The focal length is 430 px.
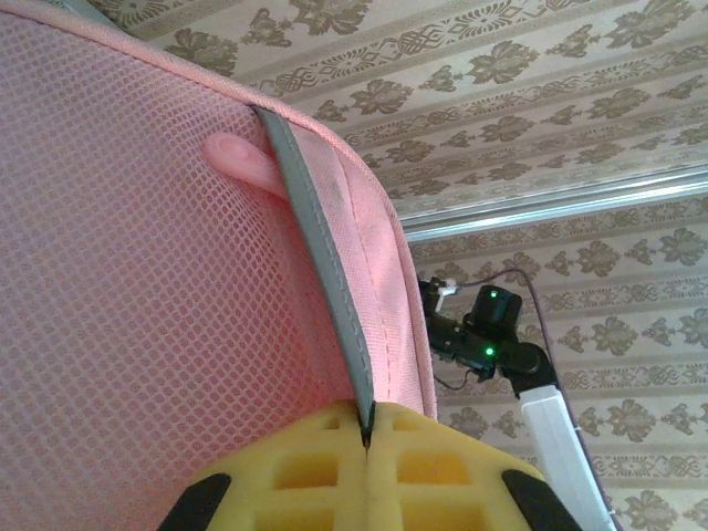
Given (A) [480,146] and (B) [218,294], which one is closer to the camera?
(B) [218,294]

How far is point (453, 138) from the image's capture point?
0.601 meters

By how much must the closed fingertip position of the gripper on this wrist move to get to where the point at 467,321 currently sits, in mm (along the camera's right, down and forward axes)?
(164, 49, 558)

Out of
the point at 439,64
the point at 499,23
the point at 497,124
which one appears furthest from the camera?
the point at 497,124

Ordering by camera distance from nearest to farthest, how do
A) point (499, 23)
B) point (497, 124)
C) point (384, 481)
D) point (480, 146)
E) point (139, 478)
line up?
point (384, 481)
point (139, 478)
point (499, 23)
point (497, 124)
point (480, 146)

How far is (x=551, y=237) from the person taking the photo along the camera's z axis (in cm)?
82.3

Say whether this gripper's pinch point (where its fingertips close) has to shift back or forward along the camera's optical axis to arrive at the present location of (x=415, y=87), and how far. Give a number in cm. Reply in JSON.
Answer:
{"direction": "forward", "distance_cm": 39.2}

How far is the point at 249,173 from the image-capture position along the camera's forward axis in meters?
0.110

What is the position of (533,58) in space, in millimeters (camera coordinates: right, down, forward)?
(185, -219, 450)

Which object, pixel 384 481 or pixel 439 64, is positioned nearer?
pixel 384 481

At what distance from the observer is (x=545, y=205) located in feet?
2.686

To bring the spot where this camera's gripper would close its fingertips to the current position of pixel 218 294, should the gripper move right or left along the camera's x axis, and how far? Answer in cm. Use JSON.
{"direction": "left", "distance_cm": 3.5}

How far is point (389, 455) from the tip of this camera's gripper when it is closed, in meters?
0.026

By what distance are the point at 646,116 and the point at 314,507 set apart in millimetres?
689

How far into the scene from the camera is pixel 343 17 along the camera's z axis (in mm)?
381

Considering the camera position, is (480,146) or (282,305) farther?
(480,146)

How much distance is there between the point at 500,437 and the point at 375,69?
661mm

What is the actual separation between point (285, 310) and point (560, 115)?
57.5 cm

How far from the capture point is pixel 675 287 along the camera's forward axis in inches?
28.99

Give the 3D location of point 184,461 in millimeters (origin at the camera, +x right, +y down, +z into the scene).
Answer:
(-37, 42, 92)

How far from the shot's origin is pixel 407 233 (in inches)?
35.53

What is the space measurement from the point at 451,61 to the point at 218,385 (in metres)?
0.444

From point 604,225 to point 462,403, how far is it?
1.394 ft

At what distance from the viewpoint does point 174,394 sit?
95 mm

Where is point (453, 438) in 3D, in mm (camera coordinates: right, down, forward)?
(16, 29, 73)

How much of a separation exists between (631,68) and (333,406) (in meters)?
0.554

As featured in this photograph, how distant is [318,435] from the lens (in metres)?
0.075
